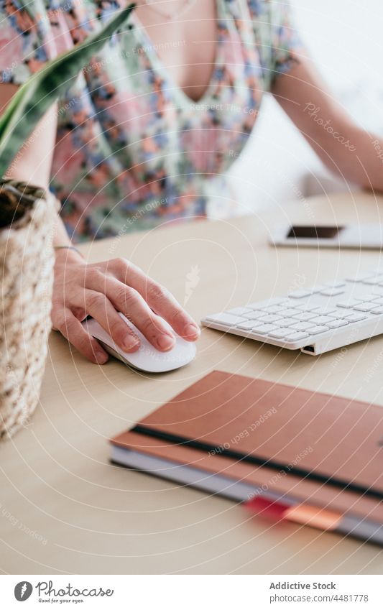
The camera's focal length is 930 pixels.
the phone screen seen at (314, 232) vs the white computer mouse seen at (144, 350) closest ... white computer mouse
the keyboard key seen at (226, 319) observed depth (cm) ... 83.2
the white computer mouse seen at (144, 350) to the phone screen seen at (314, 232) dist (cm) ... 42.1
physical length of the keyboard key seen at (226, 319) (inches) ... 1.3
